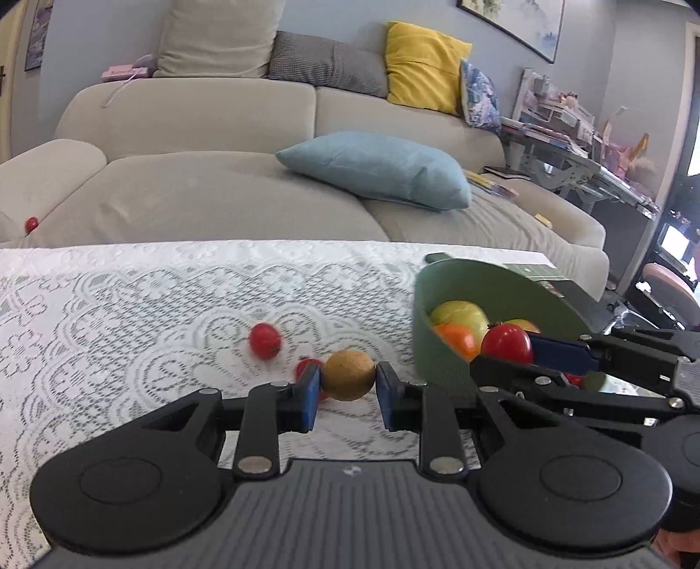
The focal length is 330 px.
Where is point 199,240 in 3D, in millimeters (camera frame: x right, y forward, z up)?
(-221, 434, 75)

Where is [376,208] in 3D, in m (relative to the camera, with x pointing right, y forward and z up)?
(0.054, 0.723, 0.192)

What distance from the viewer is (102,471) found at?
0.148 feet

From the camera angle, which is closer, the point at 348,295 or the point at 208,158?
the point at 348,295

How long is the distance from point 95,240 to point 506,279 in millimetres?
577

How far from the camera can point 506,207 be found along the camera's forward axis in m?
0.934

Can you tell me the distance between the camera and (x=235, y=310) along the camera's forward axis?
0.318m

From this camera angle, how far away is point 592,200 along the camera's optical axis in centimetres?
158.0

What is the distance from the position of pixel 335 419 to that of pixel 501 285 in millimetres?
229

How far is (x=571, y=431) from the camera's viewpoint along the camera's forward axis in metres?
0.059

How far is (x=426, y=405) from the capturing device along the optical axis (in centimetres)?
9.0

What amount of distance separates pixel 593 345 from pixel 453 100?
147.2cm

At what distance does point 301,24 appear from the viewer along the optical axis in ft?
3.192

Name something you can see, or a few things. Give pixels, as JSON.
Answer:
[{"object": "lace cloth", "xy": [131, 315]}]

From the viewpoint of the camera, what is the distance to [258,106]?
0.965 meters

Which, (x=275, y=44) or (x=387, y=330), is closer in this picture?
(x=387, y=330)

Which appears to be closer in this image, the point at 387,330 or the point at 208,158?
the point at 387,330

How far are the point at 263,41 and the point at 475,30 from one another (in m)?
1.063
